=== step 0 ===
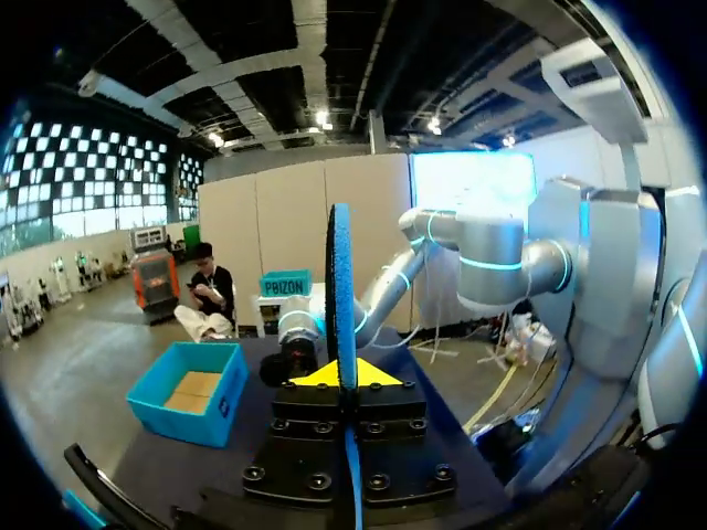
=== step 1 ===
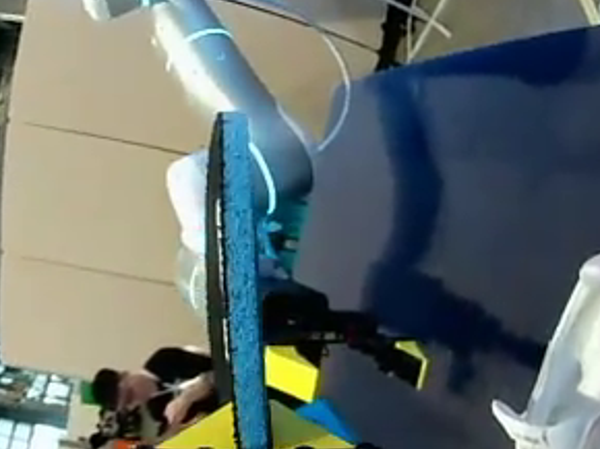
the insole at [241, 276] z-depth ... 91 mm
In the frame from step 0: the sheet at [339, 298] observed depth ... 92 mm
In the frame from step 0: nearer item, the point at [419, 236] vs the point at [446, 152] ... The point at [419, 236]
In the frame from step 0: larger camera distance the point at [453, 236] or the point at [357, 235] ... The point at [357, 235]
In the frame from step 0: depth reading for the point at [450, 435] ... 464 mm
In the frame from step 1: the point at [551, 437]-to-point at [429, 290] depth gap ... 372 mm
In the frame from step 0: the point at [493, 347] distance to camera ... 2047 mm
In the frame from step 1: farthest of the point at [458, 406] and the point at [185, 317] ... The point at [185, 317]
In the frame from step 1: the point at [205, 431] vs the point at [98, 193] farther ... The point at [98, 193]
